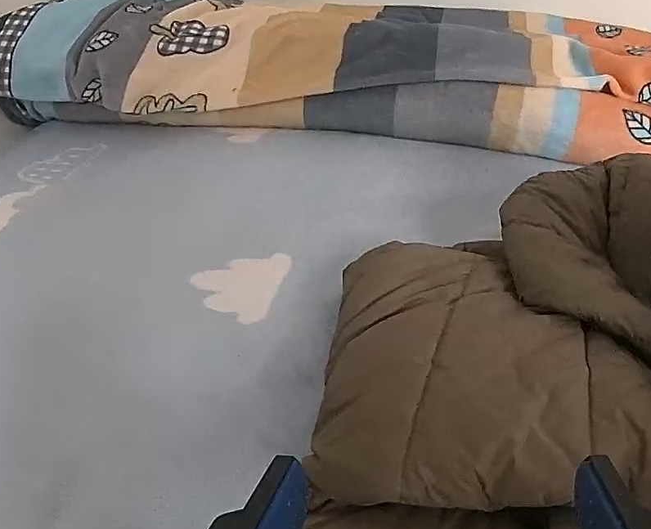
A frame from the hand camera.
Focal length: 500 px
Question: Camera distance of the cloud-print bed sheet near column 78, row 311? In centimetres, please. A rough figure will do.
Answer: 35 cm

Question: Judging from the image, how far is the spot at column 287, row 420 from the brown padded jacket near column 512, row 410? In centimetres, please. A rough figure will do.
Answer: 13 cm

Question: The brown padded jacket near column 512, row 410 and the striped quilt near column 365, row 66: which of them is farther from the lens?
Answer: the striped quilt

Question: What's the camera's distance to the spot at column 505, row 464? In centimetres, please. A rough figure will do.
Answer: 16 cm

